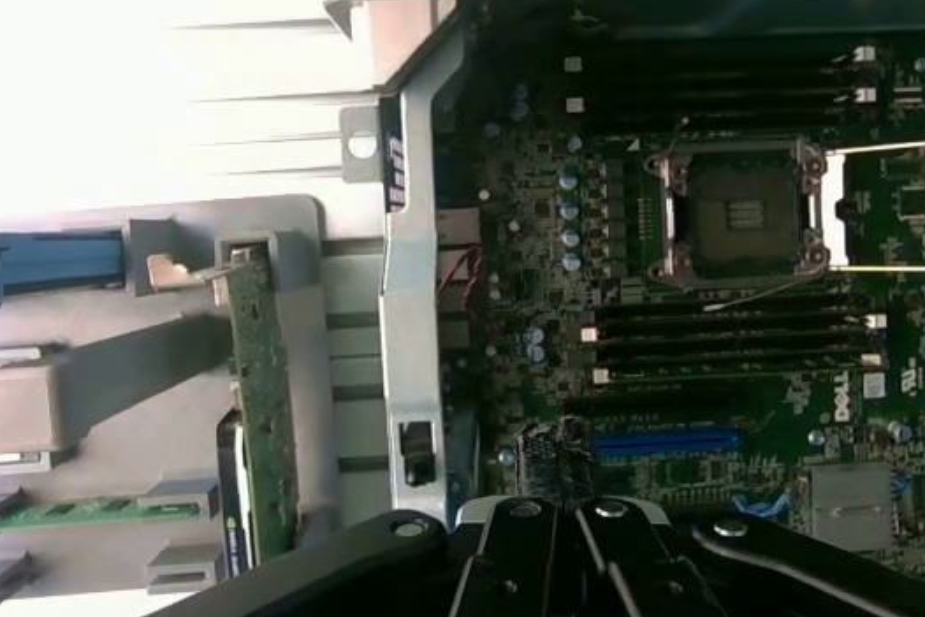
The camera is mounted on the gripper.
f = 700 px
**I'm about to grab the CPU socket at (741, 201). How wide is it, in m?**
0.082

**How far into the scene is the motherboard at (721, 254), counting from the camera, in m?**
0.359

